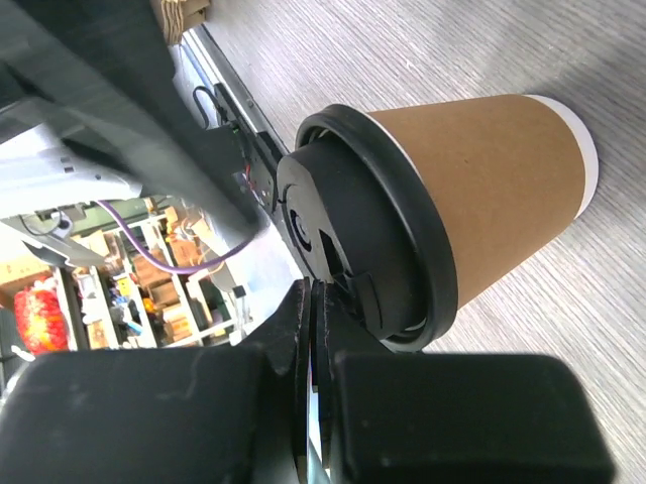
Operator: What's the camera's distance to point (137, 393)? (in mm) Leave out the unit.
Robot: 33
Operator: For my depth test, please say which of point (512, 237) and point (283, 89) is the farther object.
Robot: point (283, 89)
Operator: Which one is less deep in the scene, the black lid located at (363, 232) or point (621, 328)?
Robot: black lid located at (363, 232)
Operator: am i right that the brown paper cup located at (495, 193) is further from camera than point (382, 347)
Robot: yes
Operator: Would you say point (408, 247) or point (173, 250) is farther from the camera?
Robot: point (173, 250)
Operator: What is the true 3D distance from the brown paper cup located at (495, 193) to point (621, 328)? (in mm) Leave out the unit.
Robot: 99
